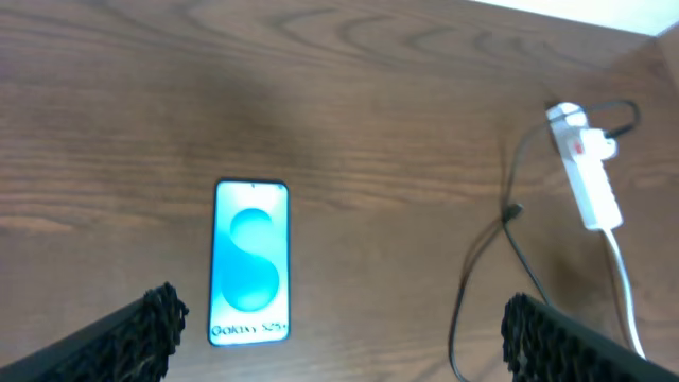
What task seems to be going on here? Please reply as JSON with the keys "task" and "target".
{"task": "reaching toward a device on the table, perhaps to pick it up", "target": "phone"}
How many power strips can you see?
There is one power strip.
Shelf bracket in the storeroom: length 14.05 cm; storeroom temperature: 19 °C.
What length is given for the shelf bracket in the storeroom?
14.05 cm
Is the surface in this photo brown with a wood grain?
Yes, it is.
If the hand keeps moving straight where it points, how far until the fingertips are level with the phone at <251, 261>?
The phone at <251, 261> lies ahead of the gripper tips, along the gripper axis, by 20.2 centimeters.
hmm, the phone at <251, 261>... left of my hand or right?
To line up with the phone at <251, 261>, the gripper must shift left.
